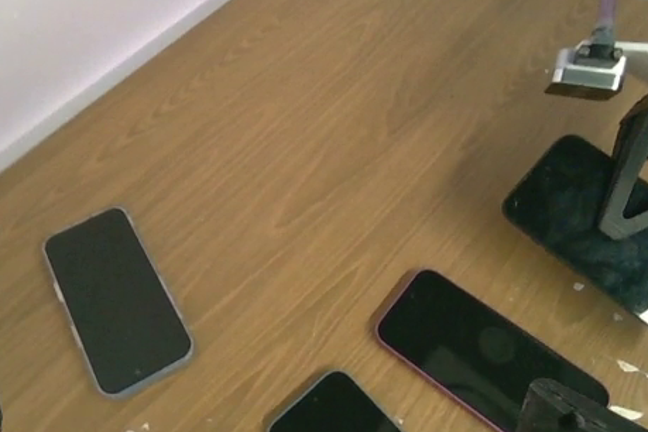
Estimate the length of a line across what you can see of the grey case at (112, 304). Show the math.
Actual size: about 7.3 cm
Opposite edges: (71, 324), (161, 281)
Size in pixels = sqrt((161 - 71)^2 + (324 - 281)^2) = 100 px
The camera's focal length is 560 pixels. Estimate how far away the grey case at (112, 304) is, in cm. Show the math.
Distance from the camera = focal length * actual size / size in pixels = 560 * 7.3 / 100 = 40.9 cm
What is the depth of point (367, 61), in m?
0.541
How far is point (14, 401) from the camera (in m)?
0.387
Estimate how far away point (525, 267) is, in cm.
41.7
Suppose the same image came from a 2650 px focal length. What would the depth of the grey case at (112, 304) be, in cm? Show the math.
Distance from the camera = focal length * actual size / size in pixels = 2650 * 7.3 / 100 = 193.4 cm
